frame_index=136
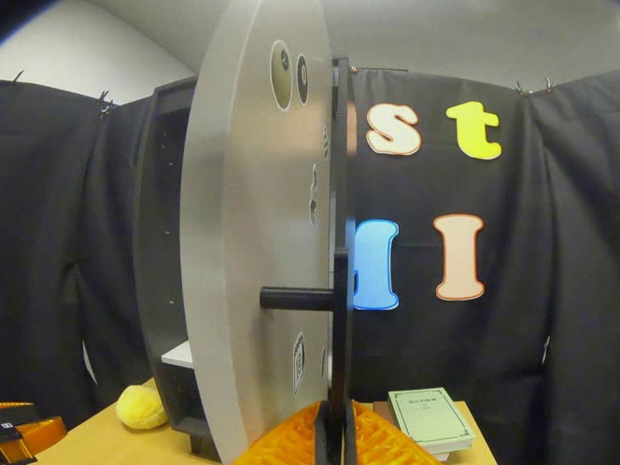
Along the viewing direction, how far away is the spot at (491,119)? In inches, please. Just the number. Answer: 35.7
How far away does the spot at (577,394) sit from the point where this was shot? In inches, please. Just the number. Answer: 17.4
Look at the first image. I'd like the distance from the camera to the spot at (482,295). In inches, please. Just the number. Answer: 32.1
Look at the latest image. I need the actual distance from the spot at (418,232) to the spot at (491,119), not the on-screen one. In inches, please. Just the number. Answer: 24.0
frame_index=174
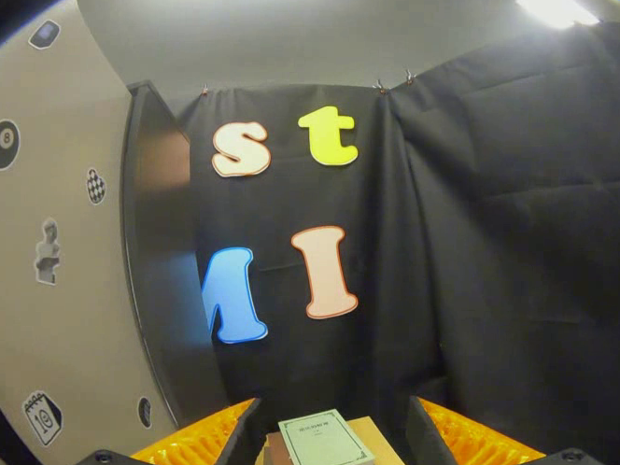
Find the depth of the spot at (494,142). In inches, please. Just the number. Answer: 25.9
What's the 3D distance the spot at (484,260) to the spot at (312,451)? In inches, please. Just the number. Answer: 26.2
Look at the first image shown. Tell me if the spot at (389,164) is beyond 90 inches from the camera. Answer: No
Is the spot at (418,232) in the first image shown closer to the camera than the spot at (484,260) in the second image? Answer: No
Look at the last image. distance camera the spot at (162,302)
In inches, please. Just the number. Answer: 15.6
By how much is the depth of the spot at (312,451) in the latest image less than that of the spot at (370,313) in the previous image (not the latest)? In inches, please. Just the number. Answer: 15.1
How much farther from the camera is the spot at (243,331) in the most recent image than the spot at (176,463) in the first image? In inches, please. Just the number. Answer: 13.7
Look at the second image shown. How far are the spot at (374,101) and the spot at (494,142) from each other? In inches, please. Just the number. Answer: 22.3
